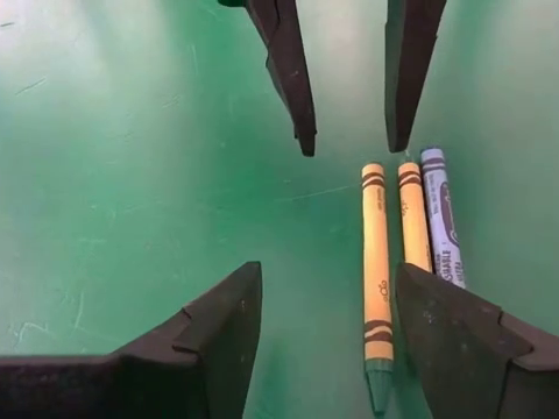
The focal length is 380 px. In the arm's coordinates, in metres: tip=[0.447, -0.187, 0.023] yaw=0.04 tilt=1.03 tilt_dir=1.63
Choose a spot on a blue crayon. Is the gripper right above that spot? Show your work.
Blue crayon: at (446, 250)
Where the gripper would land: (328, 308)
Offset right in the picture ≈ 0.040 m
Offset up in the picture ≈ 0.014 m
Picture right, in the arm's axes = (cos(yaw), sin(yaw)) = (cos(0.04), sin(0.04)) = (0.999, 0.040)
Picture up, in the arm's axes = (-sin(yaw), cos(yaw)) = (-0.040, 0.999)
Move = offset right · picture right + offset up · picture up = 0.040 · (0.999, 0.040) + 0.014 · (-0.040, 0.999) = (0.039, 0.016) m
Target = tip + move = (0.447, -0.187) + (0.039, 0.016) = (0.486, -0.171) m
Distance to move = √(0.039² + 0.016²) = 0.042 m
Lined up (within 0.02 m)? 0.042 ≥ 0.02, so no
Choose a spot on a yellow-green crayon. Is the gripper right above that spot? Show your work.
Yellow-green crayon: at (379, 327)
Where the gripper would land: (328, 308)
Offset right in the picture ≈ 0.014 m
Offset up in the picture ≈ -0.011 m
Picture right, in the arm's axes = (cos(yaw), sin(yaw)) = (cos(0.04), sin(0.04)) = (0.999, 0.040)
Picture up, in the arm's axes = (-sin(yaw), cos(yaw)) = (-0.040, 0.999)
Move = offset right · picture right + offset up · picture up = 0.014 · (0.999, 0.040) + (-0.011) · (-0.040, 0.999) = (0.014, -0.010) m
Target = tip + move = (0.447, -0.187) + (0.014, -0.010) = (0.461, -0.197) m
Distance to move = √(0.014² + (-0.010)²) = 0.017 m
Lined up (within 0.02 m)? 0.017 < 0.02, so yes
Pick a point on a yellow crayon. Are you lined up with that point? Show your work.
Yellow crayon: at (417, 254)
Where the gripper would land: (328, 308)
Offset right in the picture ≈ 0.030 m
Offset up in the picture ≈ 0.014 m
Picture right, in the arm's axes = (cos(yaw), sin(yaw)) = (cos(0.04), sin(0.04)) = (0.999, 0.040)
Picture up, in the arm's axes = (-sin(yaw), cos(yaw)) = (-0.040, 0.999)
Move = offset right · picture right + offset up · picture up = 0.030 · (0.999, 0.040) + 0.014 · (-0.040, 0.999) = (0.029, 0.015) m
Target = tip + move = (0.447, -0.187) + (0.029, 0.015) = (0.476, -0.172) m
Distance to move = √(0.029² + 0.015²) = 0.033 m
Lined up (within 0.02 m)? 0.033 ≥ 0.02, so no
